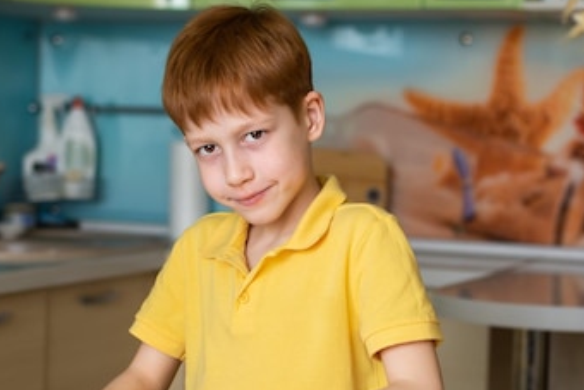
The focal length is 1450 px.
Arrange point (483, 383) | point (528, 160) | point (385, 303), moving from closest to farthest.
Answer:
point (385, 303) → point (483, 383) → point (528, 160)

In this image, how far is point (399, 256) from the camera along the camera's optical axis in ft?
4.86

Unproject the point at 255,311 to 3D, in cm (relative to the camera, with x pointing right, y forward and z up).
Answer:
(-4, 154, -12)

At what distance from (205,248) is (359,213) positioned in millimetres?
202

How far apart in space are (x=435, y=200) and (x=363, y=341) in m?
1.98

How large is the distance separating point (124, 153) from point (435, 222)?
847 millimetres

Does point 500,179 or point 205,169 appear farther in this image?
point 500,179

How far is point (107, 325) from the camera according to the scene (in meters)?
3.01

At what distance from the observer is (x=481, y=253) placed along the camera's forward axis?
134 inches

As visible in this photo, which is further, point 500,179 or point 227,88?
point 500,179

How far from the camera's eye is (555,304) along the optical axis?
2.54 meters

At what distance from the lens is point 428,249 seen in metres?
3.44

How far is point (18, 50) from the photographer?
12.2ft

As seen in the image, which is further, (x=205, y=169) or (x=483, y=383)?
(x=483, y=383)

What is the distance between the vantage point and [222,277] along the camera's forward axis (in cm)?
158

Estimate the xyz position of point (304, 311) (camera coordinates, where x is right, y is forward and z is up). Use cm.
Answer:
(1, 151, -12)

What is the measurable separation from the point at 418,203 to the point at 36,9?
1.04 m

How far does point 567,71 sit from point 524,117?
0.14 metres

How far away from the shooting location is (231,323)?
155cm

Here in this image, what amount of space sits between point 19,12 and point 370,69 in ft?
2.93

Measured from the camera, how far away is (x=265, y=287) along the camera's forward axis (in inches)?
60.6

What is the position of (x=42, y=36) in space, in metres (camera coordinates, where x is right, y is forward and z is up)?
(-0.66, 3.81, 0.42)

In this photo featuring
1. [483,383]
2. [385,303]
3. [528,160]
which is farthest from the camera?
[528,160]
